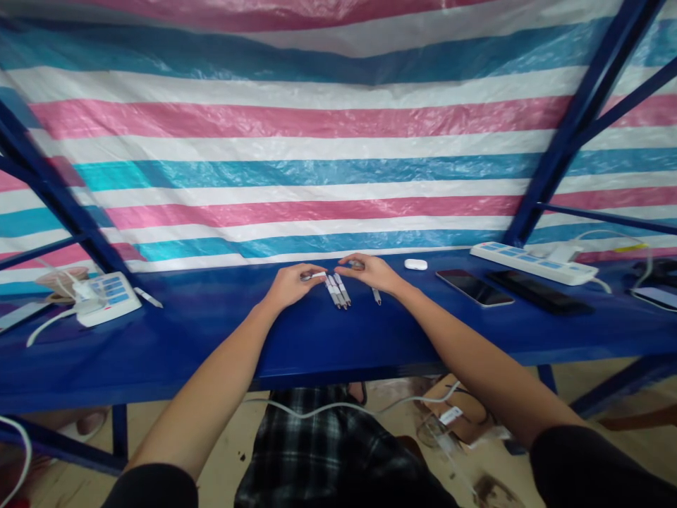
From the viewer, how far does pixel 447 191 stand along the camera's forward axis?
648mm

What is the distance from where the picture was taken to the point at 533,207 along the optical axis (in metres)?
0.650

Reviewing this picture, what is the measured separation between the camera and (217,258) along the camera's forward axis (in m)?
0.619

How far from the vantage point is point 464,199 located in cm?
66.7

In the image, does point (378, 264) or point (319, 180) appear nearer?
point (378, 264)

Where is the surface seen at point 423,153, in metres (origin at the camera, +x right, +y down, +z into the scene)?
(0.209, -0.337, 0.587)

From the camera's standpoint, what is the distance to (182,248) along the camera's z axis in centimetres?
60.3

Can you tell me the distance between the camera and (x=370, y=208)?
636 mm

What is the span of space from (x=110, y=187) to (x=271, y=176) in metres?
0.383

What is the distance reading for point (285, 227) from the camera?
608mm

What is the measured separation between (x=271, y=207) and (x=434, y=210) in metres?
0.468

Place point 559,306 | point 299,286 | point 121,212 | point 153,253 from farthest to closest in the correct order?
point 559,306 > point 153,253 > point 121,212 > point 299,286

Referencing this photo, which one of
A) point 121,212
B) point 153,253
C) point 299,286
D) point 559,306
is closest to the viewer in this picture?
point 299,286

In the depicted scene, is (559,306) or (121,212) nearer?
(121,212)

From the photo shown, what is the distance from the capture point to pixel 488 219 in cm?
70.8

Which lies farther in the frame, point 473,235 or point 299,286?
point 473,235

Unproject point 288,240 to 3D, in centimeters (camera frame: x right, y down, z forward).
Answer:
(-14.6, -5.3, 62.9)

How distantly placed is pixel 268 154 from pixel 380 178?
0.952 ft

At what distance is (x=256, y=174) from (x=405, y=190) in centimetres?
40.1

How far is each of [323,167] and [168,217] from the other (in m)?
0.438

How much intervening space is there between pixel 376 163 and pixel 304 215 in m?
0.254

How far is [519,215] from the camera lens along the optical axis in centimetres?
67.9

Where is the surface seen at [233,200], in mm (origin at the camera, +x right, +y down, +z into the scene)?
(-267, -181, 536)
